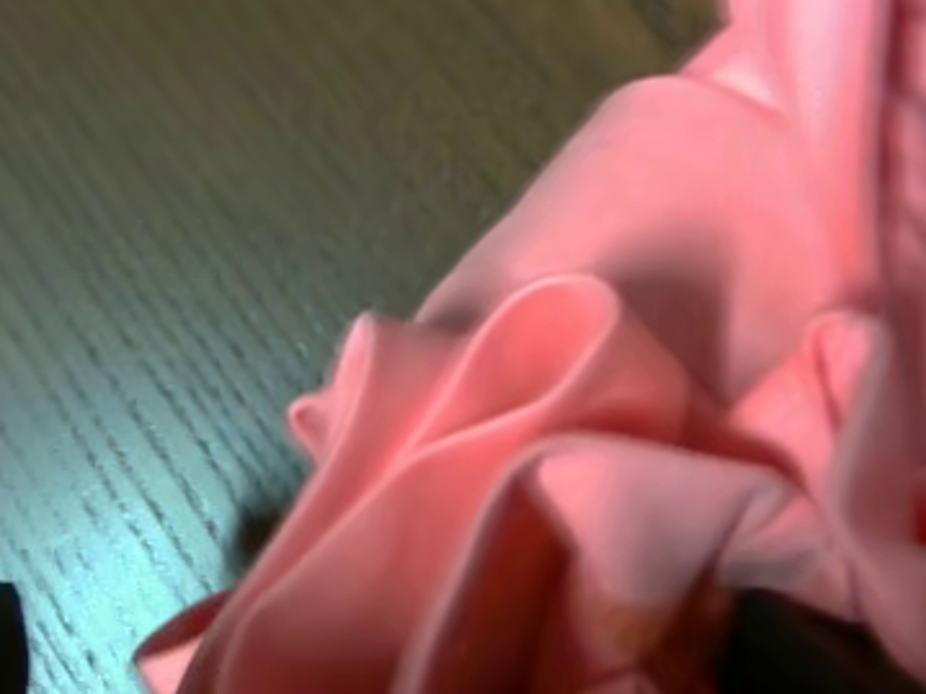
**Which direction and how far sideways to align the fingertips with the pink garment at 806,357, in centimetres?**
It comes to 4.3 centimetres right.

